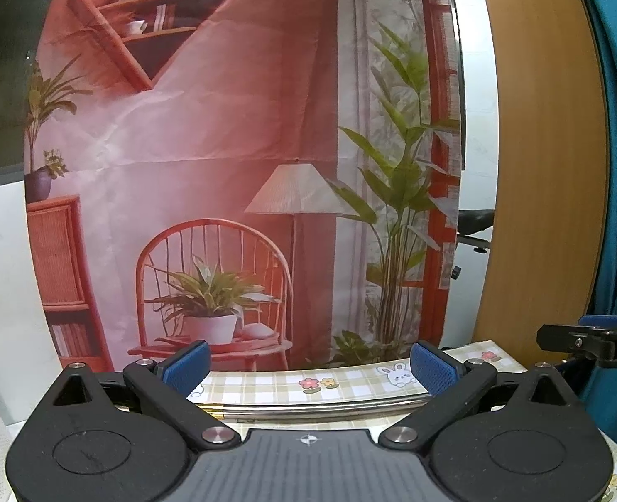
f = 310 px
**Question:** Compare the spot at pixel (446, 23) with the spot at pixel (461, 421): which one is closer to the camera? Tell me briefly.
**Answer:** The spot at pixel (461, 421), by the look of it.

**Question:** distance camera the spot at pixel (145, 50)
Give it in centimeters. Tell me briefly.
**Answer:** Maybe 60.3 cm.

**Question:** Length of the straight line joining the spot at pixel (175, 214) and the spot at pixel (214, 190)? Give it in centimeters. Tell me briefly.
**Answer:** roughly 10.9 cm

